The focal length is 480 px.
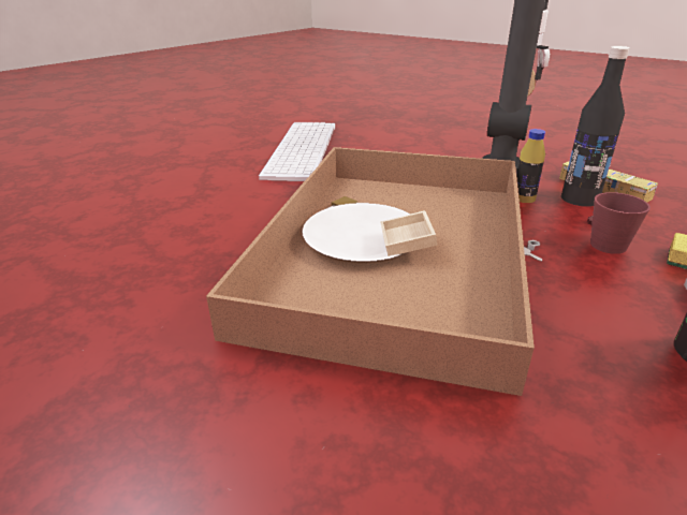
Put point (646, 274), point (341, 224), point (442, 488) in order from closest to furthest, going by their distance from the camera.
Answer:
point (442, 488) → point (646, 274) → point (341, 224)

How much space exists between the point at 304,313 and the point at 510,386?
259mm

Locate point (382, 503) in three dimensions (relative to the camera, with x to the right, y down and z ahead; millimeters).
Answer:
(37, 234, 458)

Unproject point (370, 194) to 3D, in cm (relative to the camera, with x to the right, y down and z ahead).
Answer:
(6.0, -13.8, 105.9)

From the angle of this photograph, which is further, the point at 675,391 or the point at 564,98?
the point at 564,98

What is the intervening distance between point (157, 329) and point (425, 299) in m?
0.39

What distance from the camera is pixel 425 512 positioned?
17.74 inches

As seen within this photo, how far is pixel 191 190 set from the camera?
1098mm

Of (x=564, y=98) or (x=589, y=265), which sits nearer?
(x=589, y=265)

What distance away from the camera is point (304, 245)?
87.3 cm

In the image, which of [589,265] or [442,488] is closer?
[442,488]

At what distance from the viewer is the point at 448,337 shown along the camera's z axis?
55.3 centimetres

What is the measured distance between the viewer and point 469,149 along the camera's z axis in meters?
1.31

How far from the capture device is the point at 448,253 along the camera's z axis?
0.84 metres

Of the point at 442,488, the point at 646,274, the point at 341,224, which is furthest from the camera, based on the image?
the point at 341,224

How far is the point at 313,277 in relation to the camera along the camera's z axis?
0.78 metres

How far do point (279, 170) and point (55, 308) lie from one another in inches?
23.13

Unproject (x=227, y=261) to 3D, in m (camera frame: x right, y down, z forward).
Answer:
(-0.202, 0.007, 0.835)

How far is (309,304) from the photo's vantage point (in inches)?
28.44

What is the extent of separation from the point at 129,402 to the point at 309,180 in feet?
1.76

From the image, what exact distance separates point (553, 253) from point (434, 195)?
296 millimetres

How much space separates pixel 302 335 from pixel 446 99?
56.39 inches

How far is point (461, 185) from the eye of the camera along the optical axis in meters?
1.07
